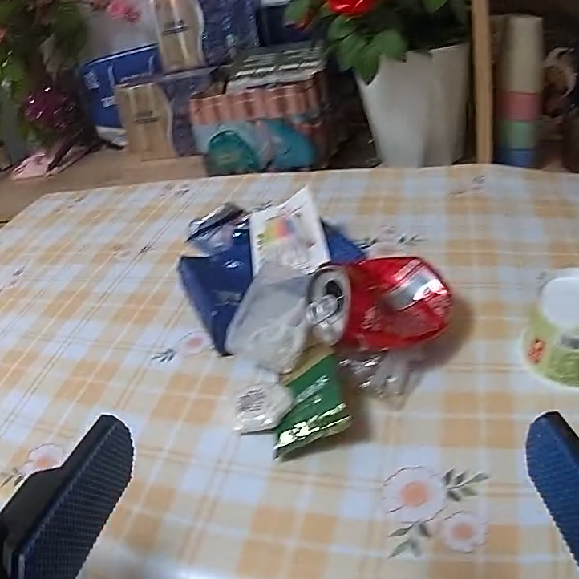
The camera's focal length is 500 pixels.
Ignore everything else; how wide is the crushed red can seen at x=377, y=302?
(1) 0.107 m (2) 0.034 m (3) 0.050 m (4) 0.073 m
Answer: (1)
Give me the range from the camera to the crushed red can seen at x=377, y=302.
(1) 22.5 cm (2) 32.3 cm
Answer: (2)
